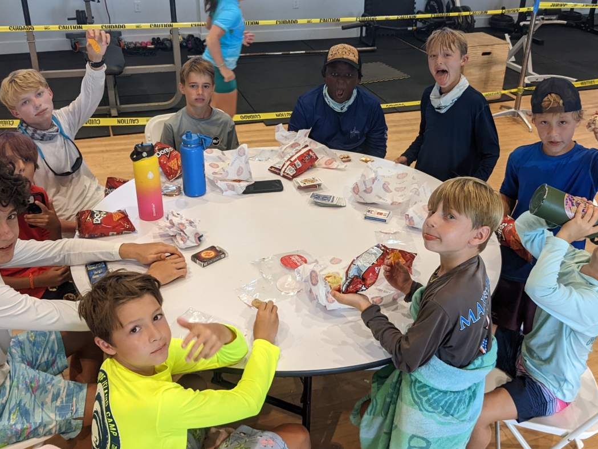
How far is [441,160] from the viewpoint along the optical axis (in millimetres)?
3108

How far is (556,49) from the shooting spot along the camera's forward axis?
7812 mm

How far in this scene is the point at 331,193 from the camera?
2579mm

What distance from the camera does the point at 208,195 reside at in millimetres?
2554

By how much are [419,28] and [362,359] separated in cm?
752

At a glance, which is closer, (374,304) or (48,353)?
(374,304)

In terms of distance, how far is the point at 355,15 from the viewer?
8114mm

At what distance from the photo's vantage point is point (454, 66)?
9.57 ft

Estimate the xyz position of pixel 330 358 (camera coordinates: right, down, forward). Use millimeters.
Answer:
(90, 377, 1692)

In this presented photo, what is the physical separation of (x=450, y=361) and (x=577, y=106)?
50.5 inches

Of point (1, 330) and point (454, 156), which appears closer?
point (1, 330)

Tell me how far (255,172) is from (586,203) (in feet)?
4.71

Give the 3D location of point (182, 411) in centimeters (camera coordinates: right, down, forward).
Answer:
(-29, 47, 151)

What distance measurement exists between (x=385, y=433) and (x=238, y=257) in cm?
76

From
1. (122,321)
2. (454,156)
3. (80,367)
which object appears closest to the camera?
(122,321)

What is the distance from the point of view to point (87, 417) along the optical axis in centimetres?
195

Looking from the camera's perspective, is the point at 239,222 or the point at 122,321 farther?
the point at 239,222

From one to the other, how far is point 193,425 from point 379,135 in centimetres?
223

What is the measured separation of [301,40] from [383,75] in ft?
6.15

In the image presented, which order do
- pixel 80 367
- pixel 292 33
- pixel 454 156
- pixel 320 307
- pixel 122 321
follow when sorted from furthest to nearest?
1. pixel 292 33
2. pixel 454 156
3. pixel 80 367
4. pixel 320 307
5. pixel 122 321

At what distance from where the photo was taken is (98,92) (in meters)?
3.04

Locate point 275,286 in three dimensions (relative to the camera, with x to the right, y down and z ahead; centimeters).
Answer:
(-8, 20, 197)

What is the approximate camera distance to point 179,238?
2154mm
